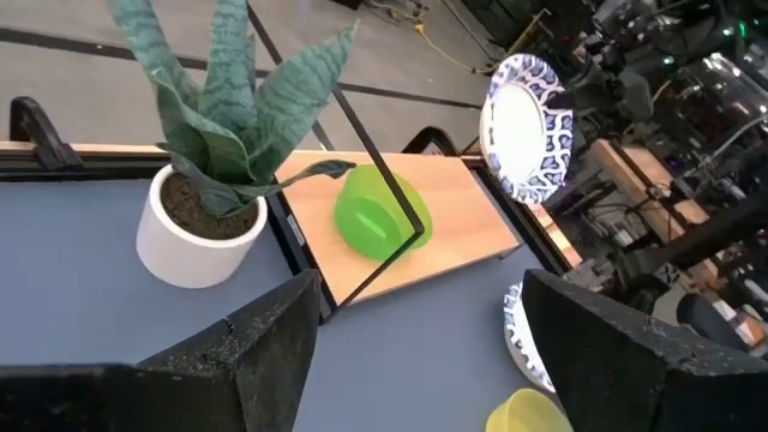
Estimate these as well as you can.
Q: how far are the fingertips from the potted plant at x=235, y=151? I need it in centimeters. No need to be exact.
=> 18 centimeters.
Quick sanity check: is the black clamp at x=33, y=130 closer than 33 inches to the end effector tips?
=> Yes.
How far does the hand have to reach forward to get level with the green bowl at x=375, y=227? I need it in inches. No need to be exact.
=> 11 inches.
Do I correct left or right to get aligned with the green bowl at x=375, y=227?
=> Left.
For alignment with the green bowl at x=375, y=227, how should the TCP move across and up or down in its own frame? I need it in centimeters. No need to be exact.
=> Left: 2 centimeters, then down: 9 centimeters.
